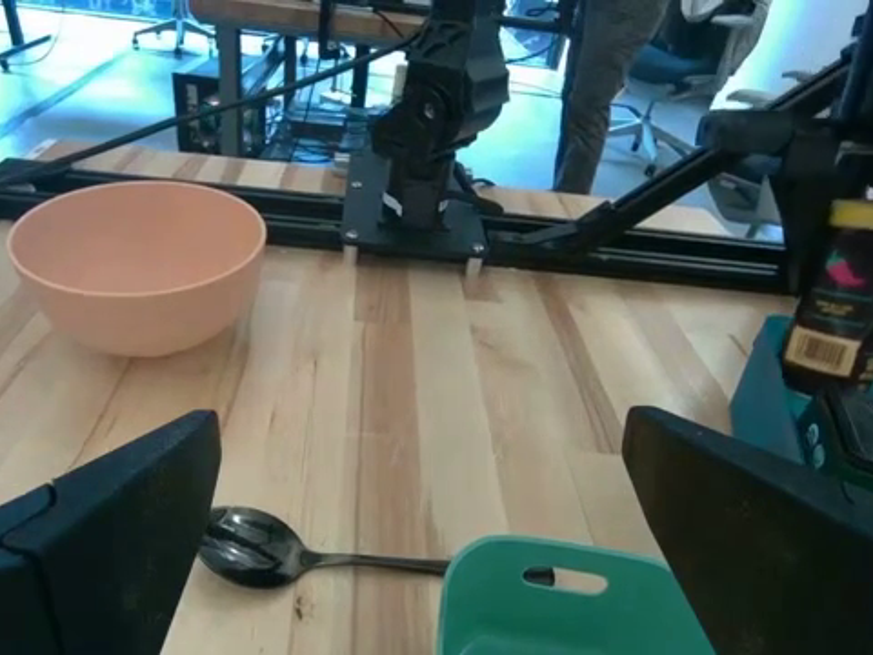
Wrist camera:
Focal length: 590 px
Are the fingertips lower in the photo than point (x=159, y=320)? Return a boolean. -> True.
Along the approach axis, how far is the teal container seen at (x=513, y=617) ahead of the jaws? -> Approximately 9.1 centimeters.
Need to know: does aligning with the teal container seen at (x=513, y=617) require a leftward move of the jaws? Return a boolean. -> False
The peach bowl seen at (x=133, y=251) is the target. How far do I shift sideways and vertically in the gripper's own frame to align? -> 18.5 centimeters left; 3.3 centimeters down.
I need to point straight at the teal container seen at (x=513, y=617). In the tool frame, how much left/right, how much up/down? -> 4.5 centimeters right; 13.8 centimeters down.
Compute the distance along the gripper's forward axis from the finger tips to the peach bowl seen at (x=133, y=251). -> Approximately 31.4 centimeters.
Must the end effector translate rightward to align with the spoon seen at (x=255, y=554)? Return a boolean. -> False
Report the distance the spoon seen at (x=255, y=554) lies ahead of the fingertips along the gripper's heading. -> Approximately 11.3 centimeters.
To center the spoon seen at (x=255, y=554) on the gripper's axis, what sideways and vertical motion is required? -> 6.5 centimeters left; 12.4 centimeters down.
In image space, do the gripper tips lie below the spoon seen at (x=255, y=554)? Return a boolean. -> False.
